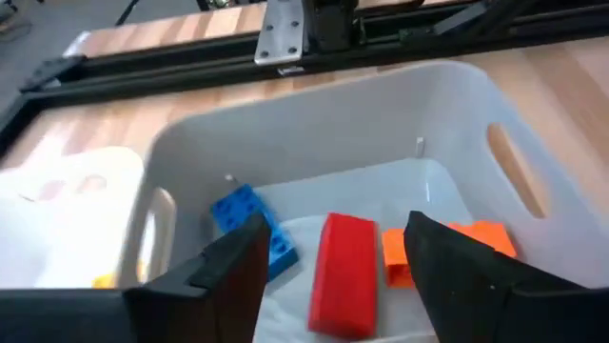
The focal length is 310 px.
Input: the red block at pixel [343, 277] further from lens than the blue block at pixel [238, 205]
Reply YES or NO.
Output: NO
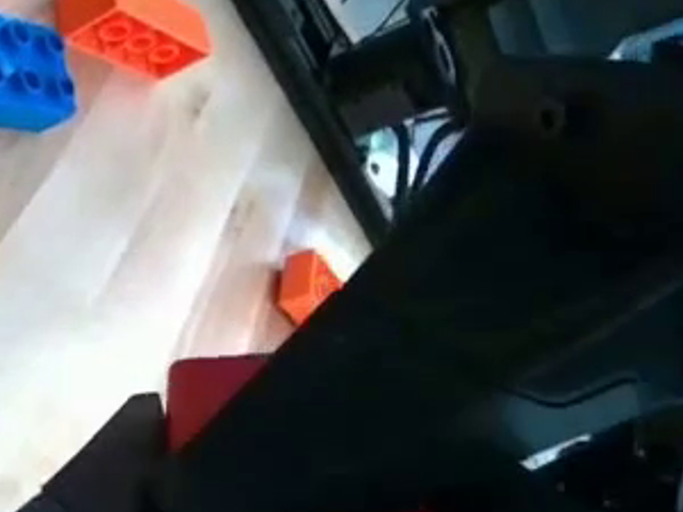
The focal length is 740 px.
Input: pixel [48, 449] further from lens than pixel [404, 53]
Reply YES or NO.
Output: NO
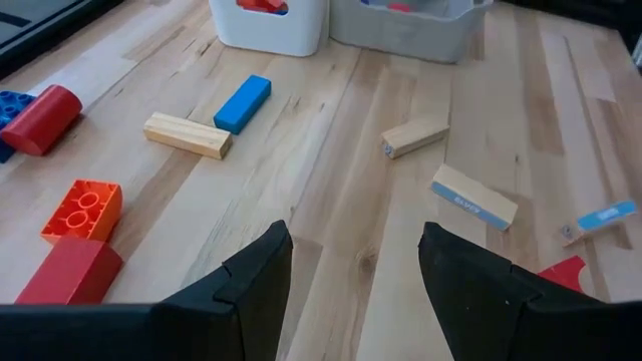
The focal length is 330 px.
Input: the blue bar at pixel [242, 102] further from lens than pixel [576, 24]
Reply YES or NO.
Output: NO
